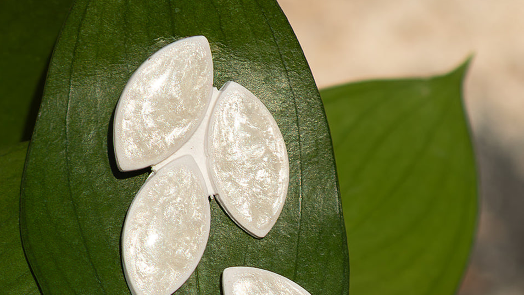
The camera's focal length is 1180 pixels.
Find the distance between the white earring @ 191,164 and the green leaf @ 95,195. Measure in m. Reply in plain English.
=> As the crow flies, the white earring @ 191,164 to the green leaf @ 95,195 is 0.014 metres.
Depth of the green leaf @ 95,195 from the viewer, in m? Reply in plain English.
=> As far as I can tell, the green leaf @ 95,195 is 0.170 metres from the camera.
Let me know the depth of the white earring @ 191,164. Measure in m. Reply in plain English.
=> As far as I can tell, the white earring @ 191,164 is 0.170 metres from the camera.
How far is point 199,91 located from the white petal @ 247,160, in m? Reply in plain English.
=> The 3D distance between point 199,91 and the white petal @ 247,160 comes to 0.012 metres.
So how far away from us is the white petal @ 247,160 in this picture, in m? Reply in plain English.
=> From the lens, the white petal @ 247,160 is about 0.172 metres away.
Let me check the distance from point 120,255 to point 395,118. Measure in m. Reply in plain English.
=> A string stretched from point 120,255 to point 395,118 would measure 0.101 metres.
So how far away from us is point 199,91 in this picture, in m? Reply in plain English.
=> Point 199,91 appears at a camera distance of 0.170 metres.
